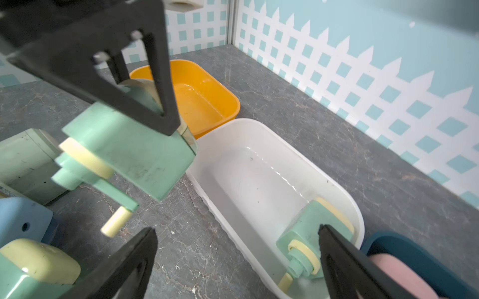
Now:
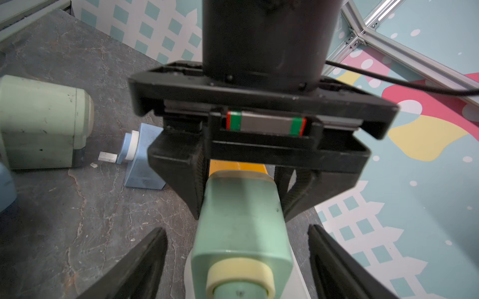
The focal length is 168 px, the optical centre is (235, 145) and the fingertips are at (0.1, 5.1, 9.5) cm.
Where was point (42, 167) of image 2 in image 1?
[60, 193]
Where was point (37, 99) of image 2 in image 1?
[5, 153]
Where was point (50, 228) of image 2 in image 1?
[92, 218]
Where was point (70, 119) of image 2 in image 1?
[38, 150]
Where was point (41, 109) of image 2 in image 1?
[13, 156]
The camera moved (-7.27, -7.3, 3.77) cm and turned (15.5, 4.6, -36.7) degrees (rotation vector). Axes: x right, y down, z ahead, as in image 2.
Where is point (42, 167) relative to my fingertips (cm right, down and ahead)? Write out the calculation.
Same point in image 1: (60, 193)
Lens distortion: small
Without the rotation = (60, 193) rotated by (-15.5, -4.6, 36.7) degrees = (18, 111)
Disparity in y = 111 − 167 = -56 px
Pixels from centre = 111 − 145 = -34 px
Depth = (focal length × move down − pixels from centre × move ahead) ÷ disparity = (168 × (-7.3) − (-34) × 3.77) ÷ (-56) = (-1226.4 − (-128.18)) ÷ (-56) = -1098.22 ÷ (-56) = 19.6 cm
Right of the camera ≈ -22.7 cm
Down from the camera ≈ 2.5 cm
From the fingertips = (right, down, depth) − fingertips = (-22.7, 2.5, 19.6) − (0.1, 5.1, 9.5) = (-22.8, -2.6, 10.1) cm
Is that point where the fingertips would close? no
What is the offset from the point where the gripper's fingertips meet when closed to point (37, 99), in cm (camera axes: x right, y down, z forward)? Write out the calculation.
Same point in image 1: (5, 153)
Lens distortion: small, but non-square pixels can throw off triangulation
Depth ≈ 15.0 cm
Right of the camera ≈ -17.8 cm
Down from the camera ≈ -3.8 cm
From the fingertips = (right, down, depth) − fingertips = (-17.8, -3.8, 15.0) − (0.1, 5.1, 9.5) = (-17.9, -8.9, 5.5) cm
Is that point where the fingertips would close? no
